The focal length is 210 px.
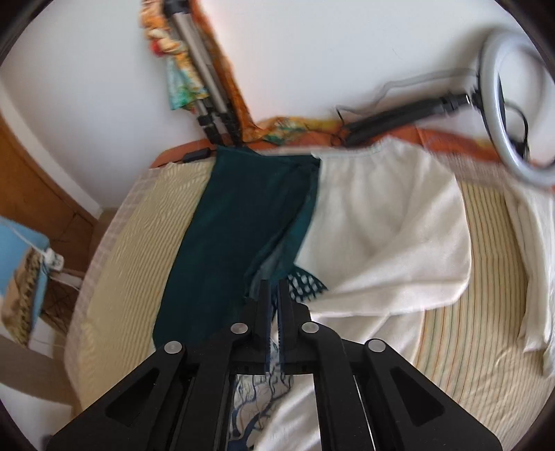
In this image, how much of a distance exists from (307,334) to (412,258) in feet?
0.479

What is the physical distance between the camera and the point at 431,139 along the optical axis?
0.231m

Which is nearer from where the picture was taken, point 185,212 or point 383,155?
point 383,155

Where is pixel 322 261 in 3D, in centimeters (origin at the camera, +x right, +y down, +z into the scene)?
(4.5, 2.8, 18.9)

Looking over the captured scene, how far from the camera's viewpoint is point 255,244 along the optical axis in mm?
220

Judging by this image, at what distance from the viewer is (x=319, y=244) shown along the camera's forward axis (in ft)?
0.652

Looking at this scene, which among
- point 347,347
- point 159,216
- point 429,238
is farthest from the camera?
point 159,216

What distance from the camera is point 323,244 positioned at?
0.197 meters

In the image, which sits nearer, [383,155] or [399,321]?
[399,321]

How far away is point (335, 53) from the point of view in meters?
0.208

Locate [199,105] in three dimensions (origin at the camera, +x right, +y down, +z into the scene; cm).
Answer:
(-12.3, -20.9, 29.6)

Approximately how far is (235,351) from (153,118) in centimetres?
53.9

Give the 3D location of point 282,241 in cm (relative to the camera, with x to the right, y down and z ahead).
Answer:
(0.9, 1.1, 20.1)

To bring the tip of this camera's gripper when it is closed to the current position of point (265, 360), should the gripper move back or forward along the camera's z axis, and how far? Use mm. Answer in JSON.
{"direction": "back", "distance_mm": 66}

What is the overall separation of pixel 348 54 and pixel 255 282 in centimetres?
31.2

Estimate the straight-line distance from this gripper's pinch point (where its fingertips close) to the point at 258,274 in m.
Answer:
0.058

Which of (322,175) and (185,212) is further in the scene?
(185,212)

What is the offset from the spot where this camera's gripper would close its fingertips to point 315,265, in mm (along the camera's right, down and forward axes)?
(38, -4, 59)

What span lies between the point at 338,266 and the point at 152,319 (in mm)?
221

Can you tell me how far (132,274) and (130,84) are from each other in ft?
1.361

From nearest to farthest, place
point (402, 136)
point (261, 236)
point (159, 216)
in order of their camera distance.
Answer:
1. point (261, 236)
2. point (402, 136)
3. point (159, 216)

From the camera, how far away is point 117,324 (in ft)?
0.744

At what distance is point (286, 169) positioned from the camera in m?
0.265

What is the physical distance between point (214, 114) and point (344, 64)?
224mm

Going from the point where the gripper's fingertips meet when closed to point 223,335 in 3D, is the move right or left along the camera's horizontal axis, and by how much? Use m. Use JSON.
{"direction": "left", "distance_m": 0.020}

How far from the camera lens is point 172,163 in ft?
1.246

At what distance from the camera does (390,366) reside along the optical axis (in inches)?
1.96
